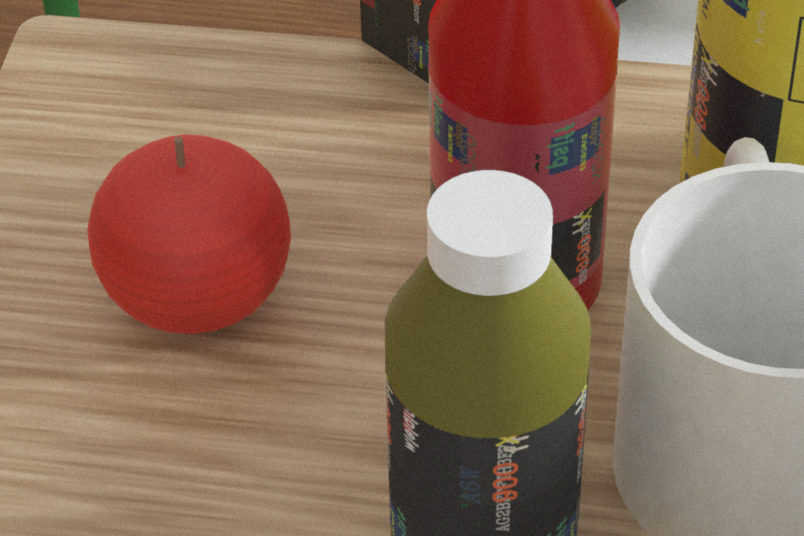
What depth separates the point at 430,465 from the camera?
1.794 feet

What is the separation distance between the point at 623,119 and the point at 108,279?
0.20m

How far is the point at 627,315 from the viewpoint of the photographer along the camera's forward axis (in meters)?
0.58

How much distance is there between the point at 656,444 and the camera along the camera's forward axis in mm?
581

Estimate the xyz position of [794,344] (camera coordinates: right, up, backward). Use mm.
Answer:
(116, -23, -637)

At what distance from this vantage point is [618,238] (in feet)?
2.27

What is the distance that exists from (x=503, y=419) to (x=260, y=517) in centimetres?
11.3

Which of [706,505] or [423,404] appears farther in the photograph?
[706,505]

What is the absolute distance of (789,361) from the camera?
643 mm

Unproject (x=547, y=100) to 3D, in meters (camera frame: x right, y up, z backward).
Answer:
(0.040, 0.046, -0.596)

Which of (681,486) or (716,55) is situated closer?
(681,486)

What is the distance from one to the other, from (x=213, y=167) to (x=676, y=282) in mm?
140

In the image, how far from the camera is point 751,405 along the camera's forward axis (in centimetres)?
54.8

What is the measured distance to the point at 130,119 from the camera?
73.7cm

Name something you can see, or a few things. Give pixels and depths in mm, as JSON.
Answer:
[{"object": "bottle", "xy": [487, 371], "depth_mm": 521}]

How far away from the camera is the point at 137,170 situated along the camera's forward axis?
2.090ft

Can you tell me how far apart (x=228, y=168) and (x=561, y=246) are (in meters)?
0.10
